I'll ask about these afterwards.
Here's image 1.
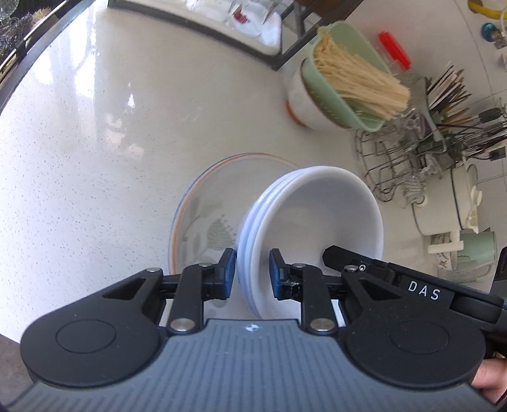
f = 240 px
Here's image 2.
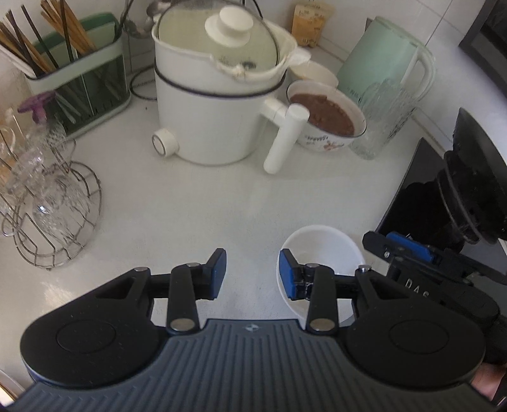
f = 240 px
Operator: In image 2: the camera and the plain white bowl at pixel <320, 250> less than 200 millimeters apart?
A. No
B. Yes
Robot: A
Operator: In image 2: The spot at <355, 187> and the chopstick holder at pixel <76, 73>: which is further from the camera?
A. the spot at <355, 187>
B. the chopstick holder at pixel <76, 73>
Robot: A
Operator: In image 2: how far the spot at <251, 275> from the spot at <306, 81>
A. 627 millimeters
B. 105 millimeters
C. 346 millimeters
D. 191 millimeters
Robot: C
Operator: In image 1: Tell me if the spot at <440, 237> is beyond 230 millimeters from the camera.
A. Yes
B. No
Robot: A
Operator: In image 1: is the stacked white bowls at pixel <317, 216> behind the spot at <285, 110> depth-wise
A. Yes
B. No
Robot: B
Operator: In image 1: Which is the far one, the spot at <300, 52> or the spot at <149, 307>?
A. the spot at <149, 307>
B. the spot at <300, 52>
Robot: B
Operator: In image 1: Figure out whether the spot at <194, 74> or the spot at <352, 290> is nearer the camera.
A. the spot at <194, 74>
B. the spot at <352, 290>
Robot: B
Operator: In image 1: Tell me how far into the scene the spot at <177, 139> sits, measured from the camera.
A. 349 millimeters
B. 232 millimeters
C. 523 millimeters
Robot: B
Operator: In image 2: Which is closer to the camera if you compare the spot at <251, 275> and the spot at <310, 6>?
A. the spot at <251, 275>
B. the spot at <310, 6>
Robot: A
